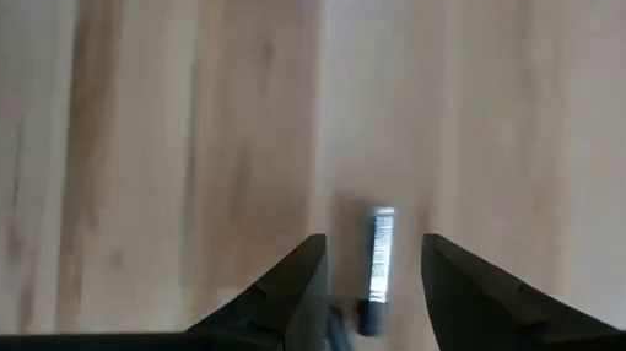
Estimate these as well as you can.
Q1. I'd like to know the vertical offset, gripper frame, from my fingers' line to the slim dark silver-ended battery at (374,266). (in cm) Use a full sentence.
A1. Aligning the fingers with the slim dark silver-ended battery at (374,266), as seen in the wrist camera, takes a vertical move of 2.0cm down.

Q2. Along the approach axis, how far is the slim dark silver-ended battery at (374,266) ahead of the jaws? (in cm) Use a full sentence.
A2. Along where the gripper points, the separation between its tips and the slim dark silver-ended battery at (374,266) is 2.3cm.

